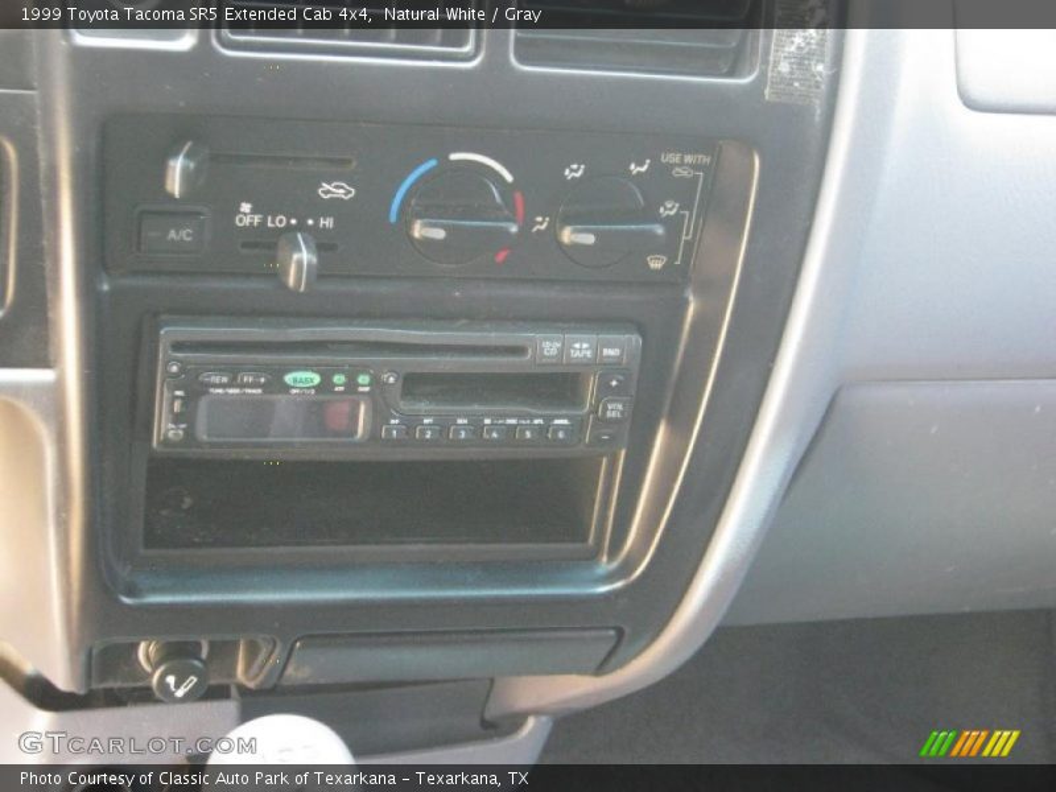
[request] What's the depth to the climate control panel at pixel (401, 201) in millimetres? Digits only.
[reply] 806
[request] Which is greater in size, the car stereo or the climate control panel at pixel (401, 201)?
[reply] climate control panel
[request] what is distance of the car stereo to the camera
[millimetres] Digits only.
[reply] 836
